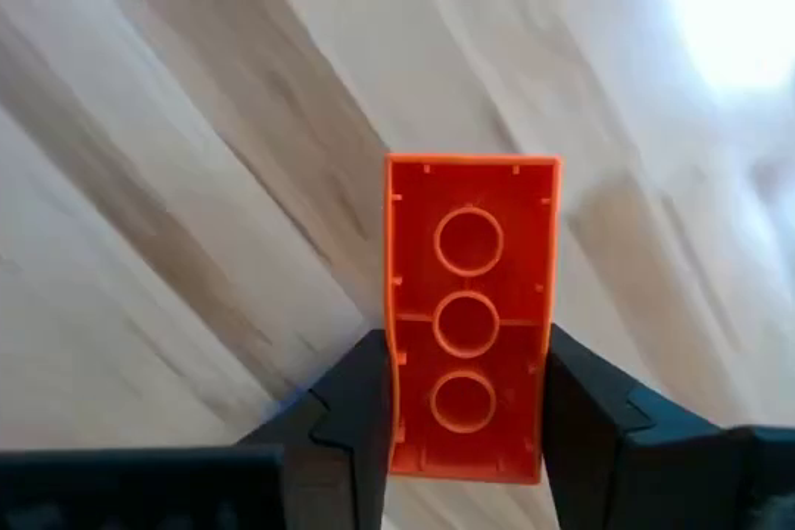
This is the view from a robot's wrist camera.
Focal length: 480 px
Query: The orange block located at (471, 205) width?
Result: 1.2 in
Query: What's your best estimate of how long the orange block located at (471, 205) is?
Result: 2.4 in
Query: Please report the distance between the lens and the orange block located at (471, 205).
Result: 3.4 in
